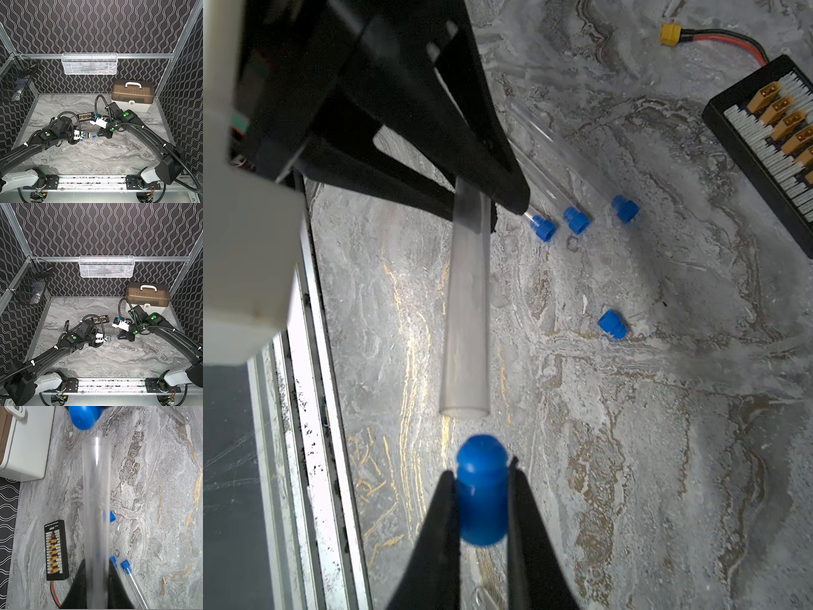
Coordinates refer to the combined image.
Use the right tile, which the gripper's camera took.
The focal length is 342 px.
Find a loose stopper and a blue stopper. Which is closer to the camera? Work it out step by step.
Loose stopper: at (613, 324), depth ≈ 27.2 cm
Blue stopper: at (483, 503), depth ≈ 7.7 cm
Comparison: 7.7 < 27.2
Closer: blue stopper
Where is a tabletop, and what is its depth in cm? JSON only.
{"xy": [705, 421], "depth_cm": 26.0}
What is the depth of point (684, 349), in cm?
27.1
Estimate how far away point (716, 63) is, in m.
0.31
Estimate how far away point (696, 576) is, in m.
0.24
